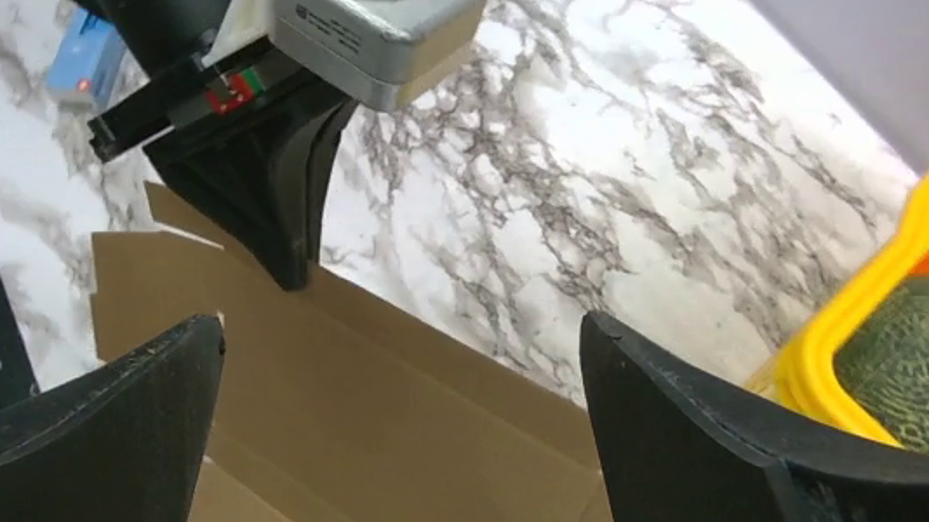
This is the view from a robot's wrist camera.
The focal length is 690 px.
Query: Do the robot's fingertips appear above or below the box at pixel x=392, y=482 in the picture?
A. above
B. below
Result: A
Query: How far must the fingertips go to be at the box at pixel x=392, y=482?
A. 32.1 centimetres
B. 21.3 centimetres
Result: B
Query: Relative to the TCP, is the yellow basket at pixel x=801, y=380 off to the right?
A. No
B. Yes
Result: B
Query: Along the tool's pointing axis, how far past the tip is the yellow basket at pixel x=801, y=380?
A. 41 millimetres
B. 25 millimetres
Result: A
